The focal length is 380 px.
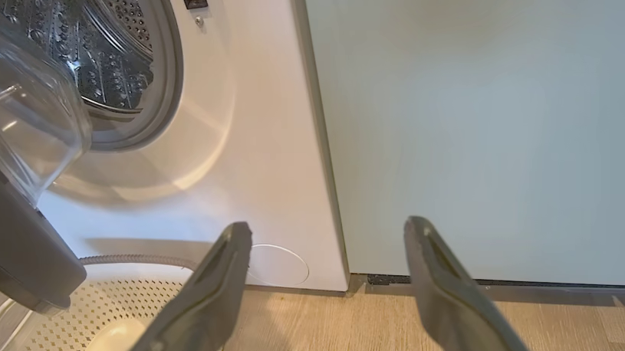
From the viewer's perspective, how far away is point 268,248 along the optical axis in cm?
57.2

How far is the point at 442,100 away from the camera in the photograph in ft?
1.192

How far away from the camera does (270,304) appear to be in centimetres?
65.0

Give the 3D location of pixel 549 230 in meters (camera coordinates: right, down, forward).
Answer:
(0.292, 0.068, 0.447)

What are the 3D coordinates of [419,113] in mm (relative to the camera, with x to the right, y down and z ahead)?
(109, -62, 378)

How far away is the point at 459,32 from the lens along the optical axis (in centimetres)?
32.0

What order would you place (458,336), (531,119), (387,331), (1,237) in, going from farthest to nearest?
(387,331), (531,119), (1,237), (458,336)

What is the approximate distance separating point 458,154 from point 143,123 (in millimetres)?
380

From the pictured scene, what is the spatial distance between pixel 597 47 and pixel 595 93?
4.5 centimetres

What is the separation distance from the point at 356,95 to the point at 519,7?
0.519ft

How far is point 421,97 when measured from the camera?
14.38 inches

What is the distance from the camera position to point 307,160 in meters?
0.443

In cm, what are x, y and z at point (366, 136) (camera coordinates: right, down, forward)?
(5.9, -4.2, 40.7)

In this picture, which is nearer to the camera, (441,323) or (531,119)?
(441,323)

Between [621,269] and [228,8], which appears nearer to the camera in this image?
[228,8]

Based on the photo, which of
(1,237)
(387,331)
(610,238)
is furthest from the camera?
(387,331)

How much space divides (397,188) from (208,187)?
0.248 m

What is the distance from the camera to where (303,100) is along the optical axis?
1.286ft

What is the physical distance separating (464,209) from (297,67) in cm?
26.1

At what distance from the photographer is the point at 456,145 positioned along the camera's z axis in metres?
0.393

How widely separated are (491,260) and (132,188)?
522mm

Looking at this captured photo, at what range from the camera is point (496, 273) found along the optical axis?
51.8cm

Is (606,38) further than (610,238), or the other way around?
(610,238)
